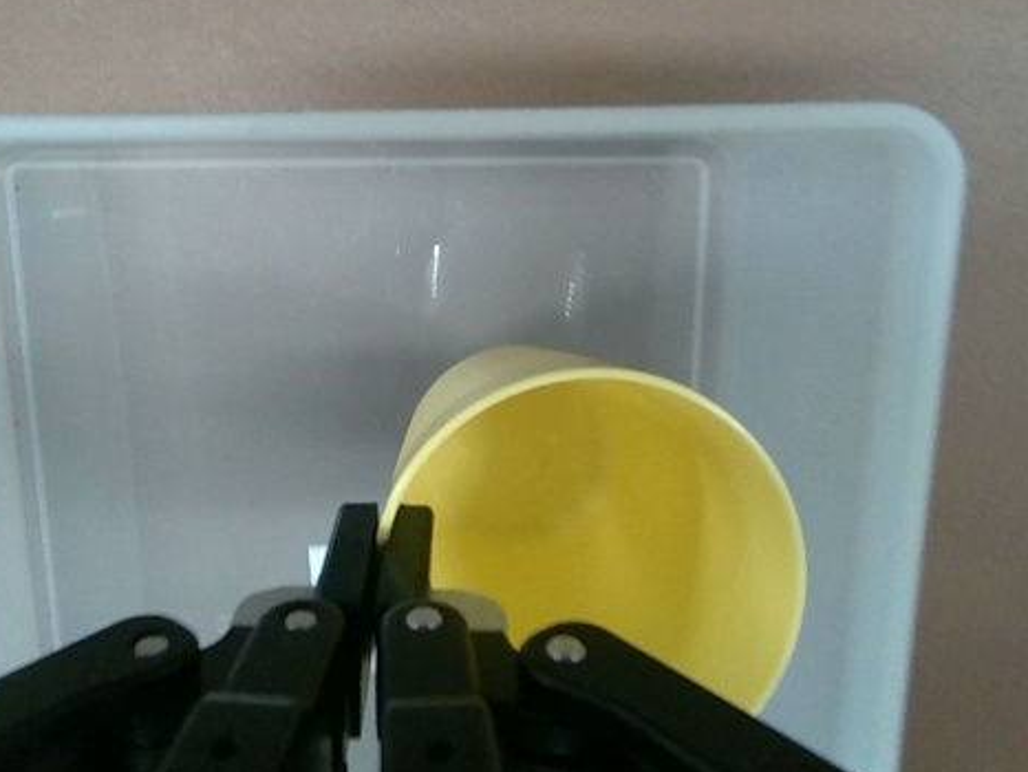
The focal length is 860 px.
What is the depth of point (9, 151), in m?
0.255
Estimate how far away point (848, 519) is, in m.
0.273
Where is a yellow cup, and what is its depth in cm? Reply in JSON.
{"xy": [603, 497], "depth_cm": 23.2}
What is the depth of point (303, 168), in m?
0.255
